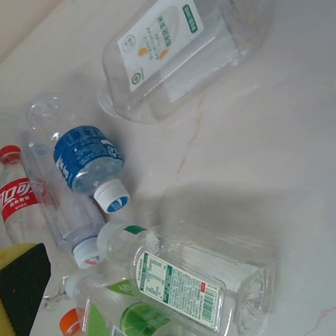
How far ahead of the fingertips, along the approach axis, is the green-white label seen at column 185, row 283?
72mm

